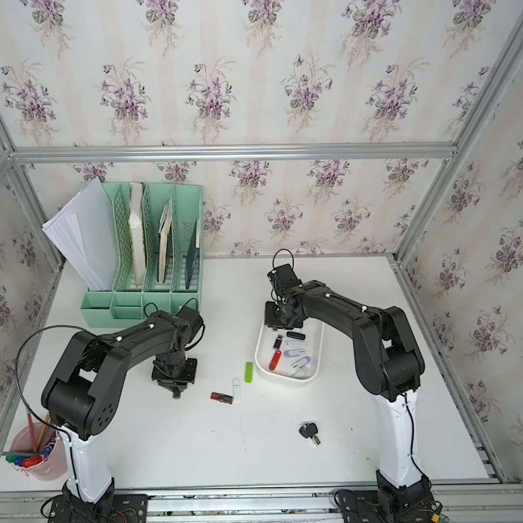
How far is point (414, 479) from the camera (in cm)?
64.4
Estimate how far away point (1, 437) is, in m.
0.895
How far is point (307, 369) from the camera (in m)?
0.962
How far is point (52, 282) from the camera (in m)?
1.220
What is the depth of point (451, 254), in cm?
103.7
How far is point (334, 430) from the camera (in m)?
0.862
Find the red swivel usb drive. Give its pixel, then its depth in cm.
(225, 398), 90.5 cm
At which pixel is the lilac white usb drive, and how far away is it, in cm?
(306, 361), 97.1 cm
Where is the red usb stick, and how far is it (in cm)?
(273, 364), 96.0 cm
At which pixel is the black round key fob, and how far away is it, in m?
(309, 430), 0.830 m
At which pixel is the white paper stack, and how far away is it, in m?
(86, 230), 0.962 m
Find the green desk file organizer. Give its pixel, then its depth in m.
(157, 239), 1.016 m
